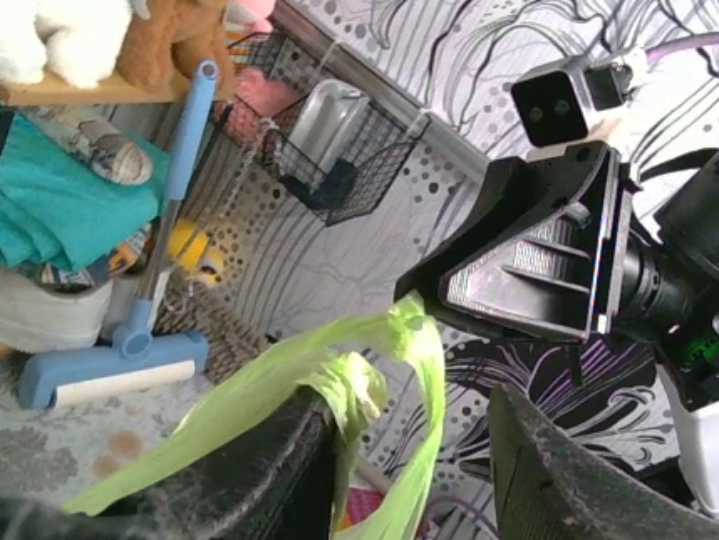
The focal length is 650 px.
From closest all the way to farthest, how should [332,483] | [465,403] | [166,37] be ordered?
[332,483] < [166,37] < [465,403]

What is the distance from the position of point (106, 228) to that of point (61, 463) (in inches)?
10.79

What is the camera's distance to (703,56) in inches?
28.09

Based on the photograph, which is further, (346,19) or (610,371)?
(346,19)

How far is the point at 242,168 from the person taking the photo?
1064mm

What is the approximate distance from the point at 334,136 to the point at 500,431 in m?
0.709

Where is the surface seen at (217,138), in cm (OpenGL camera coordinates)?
(-22.1, 20.5, -106.5)

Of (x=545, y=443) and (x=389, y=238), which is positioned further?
(x=389, y=238)

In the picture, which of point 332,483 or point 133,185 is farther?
point 133,185

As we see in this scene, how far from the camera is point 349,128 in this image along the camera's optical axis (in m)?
0.817

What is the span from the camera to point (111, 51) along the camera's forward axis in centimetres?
62.5

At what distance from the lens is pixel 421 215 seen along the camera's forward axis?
92.8 cm

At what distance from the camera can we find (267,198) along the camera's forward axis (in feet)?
3.462

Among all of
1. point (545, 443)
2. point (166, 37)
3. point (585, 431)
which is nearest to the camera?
point (545, 443)

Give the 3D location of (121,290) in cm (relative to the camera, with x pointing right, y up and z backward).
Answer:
(-28.8, -2.7, -82.0)

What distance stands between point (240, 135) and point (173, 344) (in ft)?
0.943

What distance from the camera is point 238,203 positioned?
108.6cm

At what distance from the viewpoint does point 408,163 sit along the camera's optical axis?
0.923 meters

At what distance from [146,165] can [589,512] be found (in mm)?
726

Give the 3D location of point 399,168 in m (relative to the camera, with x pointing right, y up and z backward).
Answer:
(0.056, 0.136, -0.894)

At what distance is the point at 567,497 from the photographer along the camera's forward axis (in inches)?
3.05

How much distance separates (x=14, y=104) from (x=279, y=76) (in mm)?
458

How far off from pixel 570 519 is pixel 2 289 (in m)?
0.784
